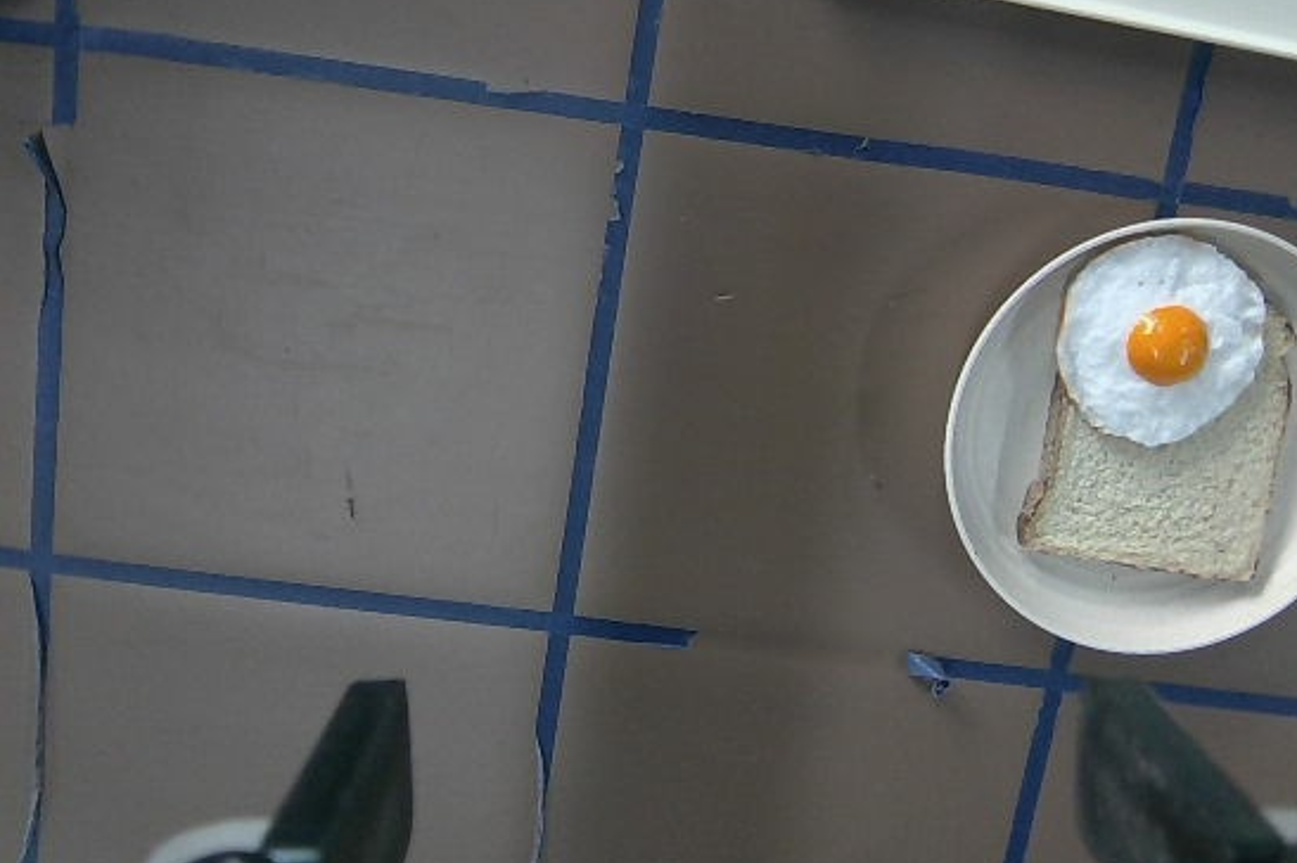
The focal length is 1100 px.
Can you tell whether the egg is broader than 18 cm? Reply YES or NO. NO.
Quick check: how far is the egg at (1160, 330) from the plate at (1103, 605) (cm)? ~13.7 cm.
